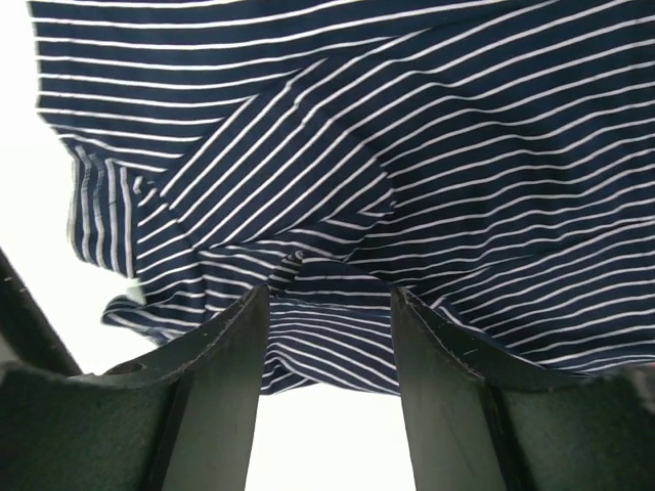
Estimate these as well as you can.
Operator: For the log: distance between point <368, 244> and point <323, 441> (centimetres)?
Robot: 13.5
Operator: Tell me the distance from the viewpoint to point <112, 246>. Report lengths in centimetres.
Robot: 17.7
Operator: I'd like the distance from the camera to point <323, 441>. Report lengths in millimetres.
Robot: 232
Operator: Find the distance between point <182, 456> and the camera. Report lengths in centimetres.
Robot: 6.6
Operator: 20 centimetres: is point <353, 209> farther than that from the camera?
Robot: Nope.
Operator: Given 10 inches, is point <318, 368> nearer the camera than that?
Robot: Yep.
